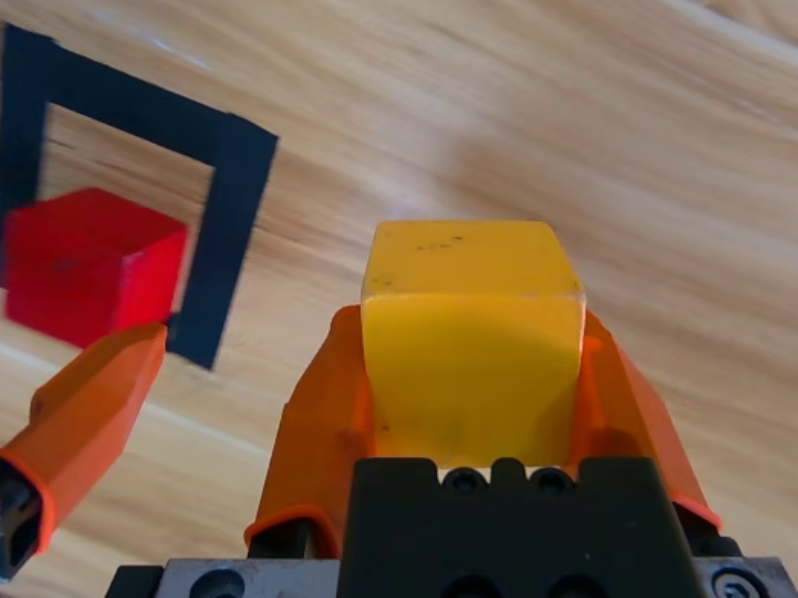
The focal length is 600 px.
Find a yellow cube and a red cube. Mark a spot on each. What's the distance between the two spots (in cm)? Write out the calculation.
Yellow cube: pixel (473, 303), depth ≈ 11.2 cm
Red cube: pixel (92, 257), depth ≈ 18.8 cm
Gap across the image ≈ 11.7 cm
Depth gap = 18.8 - 11.2 = 7.6 cm
Straight-line distance = √(gap across the image² + depth gap²) = √(11.7² + 7.6²) = 14.0 cm
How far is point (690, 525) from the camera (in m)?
0.091
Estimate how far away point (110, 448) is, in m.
0.173
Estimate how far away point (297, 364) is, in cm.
24.1
